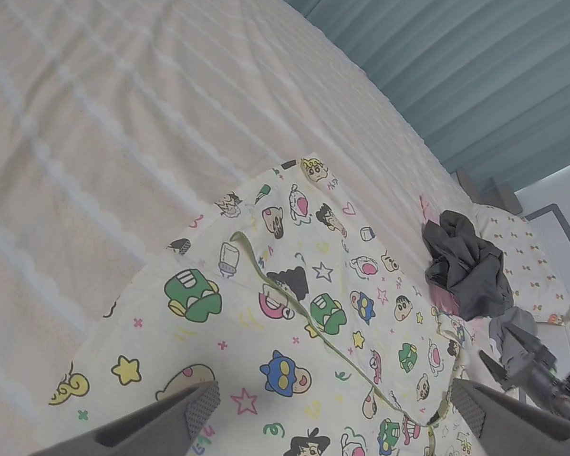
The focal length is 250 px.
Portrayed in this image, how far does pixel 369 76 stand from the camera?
123.5 cm

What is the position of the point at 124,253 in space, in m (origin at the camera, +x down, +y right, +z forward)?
(0.019, -0.143, 0.205)

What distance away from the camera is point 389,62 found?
1139mm

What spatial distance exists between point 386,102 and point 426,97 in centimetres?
44.6

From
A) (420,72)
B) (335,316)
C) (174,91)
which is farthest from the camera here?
(420,72)

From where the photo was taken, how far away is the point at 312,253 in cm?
31.2

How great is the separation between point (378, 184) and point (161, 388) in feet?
1.726

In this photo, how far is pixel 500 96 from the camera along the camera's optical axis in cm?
96.6

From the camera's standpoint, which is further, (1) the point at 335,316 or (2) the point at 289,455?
(1) the point at 335,316

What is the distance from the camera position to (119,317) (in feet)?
0.569

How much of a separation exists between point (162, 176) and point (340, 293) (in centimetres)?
24.3

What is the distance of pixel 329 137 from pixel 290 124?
98mm

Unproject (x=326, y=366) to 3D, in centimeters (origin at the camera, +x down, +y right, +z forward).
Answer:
(14.9, 4.1, 23.9)

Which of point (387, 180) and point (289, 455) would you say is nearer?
point (289, 455)

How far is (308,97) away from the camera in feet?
1.763

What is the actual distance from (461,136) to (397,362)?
1.477 metres

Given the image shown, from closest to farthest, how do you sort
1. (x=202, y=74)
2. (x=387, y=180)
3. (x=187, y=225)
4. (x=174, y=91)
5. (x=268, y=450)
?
(x=268, y=450)
(x=187, y=225)
(x=174, y=91)
(x=202, y=74)
(x=387, y=180)

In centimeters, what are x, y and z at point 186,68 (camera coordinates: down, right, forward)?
(-25.3, -16.2, 35.8)

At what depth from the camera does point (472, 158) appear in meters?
1.318

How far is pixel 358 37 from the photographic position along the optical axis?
1.122 meters

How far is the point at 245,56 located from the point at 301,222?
383 mm

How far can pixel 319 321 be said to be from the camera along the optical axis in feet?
0.861
